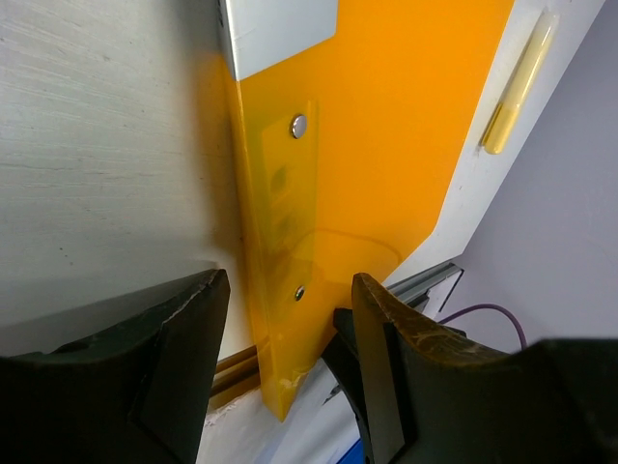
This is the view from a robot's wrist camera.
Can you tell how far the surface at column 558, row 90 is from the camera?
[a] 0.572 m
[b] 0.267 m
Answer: a
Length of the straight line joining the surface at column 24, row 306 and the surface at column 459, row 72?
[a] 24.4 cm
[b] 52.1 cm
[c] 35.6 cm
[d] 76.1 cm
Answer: a
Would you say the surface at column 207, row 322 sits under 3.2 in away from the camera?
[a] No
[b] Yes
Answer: a
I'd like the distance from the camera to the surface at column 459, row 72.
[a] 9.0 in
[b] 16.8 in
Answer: a
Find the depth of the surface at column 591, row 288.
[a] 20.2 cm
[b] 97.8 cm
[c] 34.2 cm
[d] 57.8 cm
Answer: d
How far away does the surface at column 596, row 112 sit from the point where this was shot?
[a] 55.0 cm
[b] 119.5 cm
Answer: a
